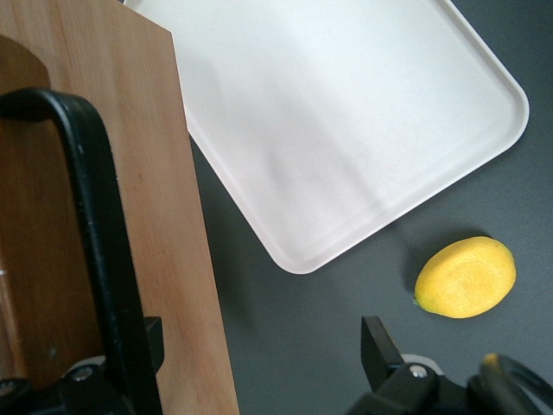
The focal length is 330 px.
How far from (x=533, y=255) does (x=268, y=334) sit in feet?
0.909

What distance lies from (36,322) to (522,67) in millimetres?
361

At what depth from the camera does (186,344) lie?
0.178m

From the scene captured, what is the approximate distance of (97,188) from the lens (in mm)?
100

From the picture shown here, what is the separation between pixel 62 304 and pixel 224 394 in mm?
119

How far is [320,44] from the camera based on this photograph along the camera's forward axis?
325 mm

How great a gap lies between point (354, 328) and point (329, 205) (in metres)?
0.134

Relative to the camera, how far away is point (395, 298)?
33.3 centimetres

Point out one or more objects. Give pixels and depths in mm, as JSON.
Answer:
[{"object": "handle", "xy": [95, 217], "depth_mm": 99}]

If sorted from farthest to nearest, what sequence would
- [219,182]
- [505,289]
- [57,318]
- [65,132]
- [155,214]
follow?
1. [219,182]
2. [505,289]
3. [155,214]
4. [57,318]
5. [65,132]

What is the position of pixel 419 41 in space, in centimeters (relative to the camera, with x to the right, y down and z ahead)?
(12.4, -14.9, 29.5)

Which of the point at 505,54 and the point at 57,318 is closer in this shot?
the point at 57,318

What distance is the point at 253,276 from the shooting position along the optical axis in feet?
1.266

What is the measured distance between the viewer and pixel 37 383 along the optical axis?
11.1cm

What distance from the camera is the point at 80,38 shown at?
0.148 m

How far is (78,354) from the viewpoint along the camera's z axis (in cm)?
12.3

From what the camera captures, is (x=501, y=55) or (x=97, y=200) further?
(x=501, y=55)

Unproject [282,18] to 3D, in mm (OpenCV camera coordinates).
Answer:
(3, -192, 335)
